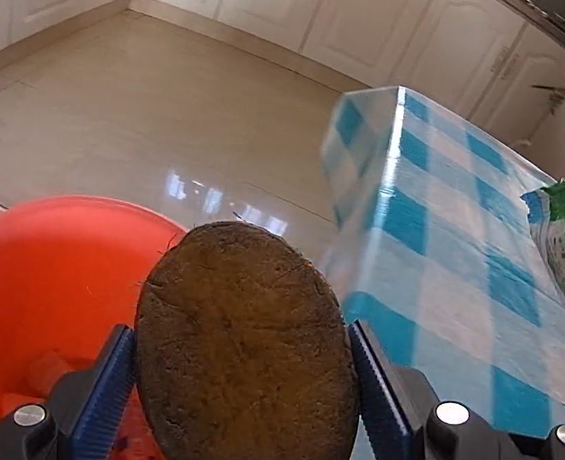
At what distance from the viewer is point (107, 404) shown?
0.086m

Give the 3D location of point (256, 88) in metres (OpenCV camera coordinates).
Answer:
(-0.095, -0.547, 1.586)

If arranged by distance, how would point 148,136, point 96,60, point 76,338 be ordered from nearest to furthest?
point 76,338, point 148,136, point 96,60

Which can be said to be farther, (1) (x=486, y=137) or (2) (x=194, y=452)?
(1) (x=486, y=137)

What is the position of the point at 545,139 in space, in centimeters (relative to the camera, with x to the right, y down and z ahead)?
(95.6, -31.7, 130.3)

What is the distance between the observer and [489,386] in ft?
0.666

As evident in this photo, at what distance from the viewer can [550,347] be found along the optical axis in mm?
249

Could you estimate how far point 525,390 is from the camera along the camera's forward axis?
21.2 centimetres

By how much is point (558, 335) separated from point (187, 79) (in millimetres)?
1463

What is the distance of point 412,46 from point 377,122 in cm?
131.9

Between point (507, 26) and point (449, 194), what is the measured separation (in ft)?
5.182

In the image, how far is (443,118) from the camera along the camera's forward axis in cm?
46.8

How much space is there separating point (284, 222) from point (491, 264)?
2.842 ft

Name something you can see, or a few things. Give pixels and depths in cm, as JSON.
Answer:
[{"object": "brown coconut shell", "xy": [245, 370], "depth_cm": 10.5}]

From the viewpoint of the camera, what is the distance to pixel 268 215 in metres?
1.135

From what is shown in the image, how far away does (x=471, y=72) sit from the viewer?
5.261 feet

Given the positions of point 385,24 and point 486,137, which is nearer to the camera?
point 486,137

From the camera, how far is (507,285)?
27.8cm
